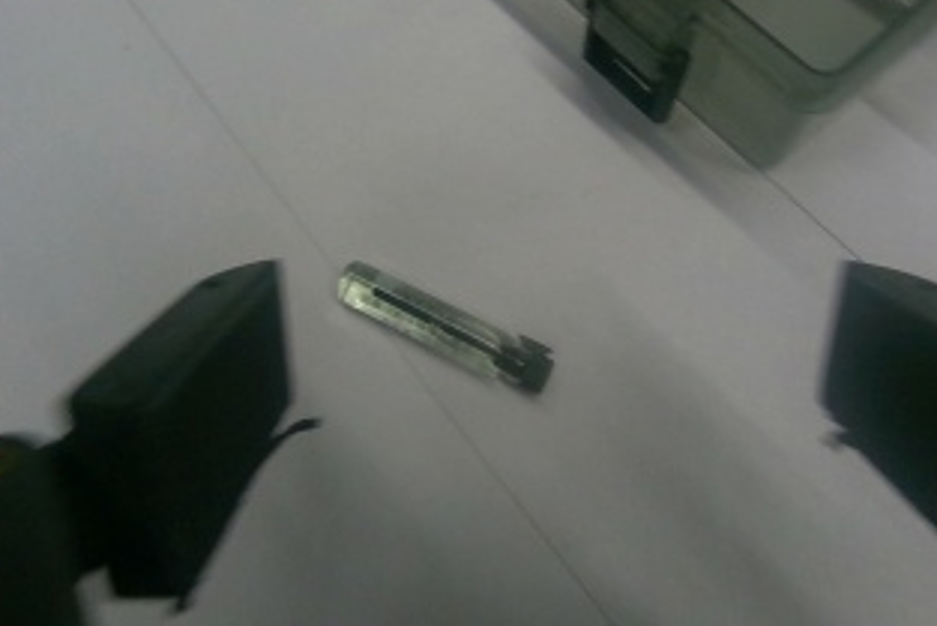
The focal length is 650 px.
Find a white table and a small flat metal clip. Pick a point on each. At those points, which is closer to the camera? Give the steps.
White table: pixel (43, 133), depth ≈ 18.0 cm
Small flat metal clip: pixel (450, 321), depth ≈ 14.9 cm
Depths: 14.9 < 18.0
Answer: small flat metal clip
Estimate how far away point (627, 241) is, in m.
0.153
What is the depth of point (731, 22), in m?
0.121
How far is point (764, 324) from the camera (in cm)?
14.4
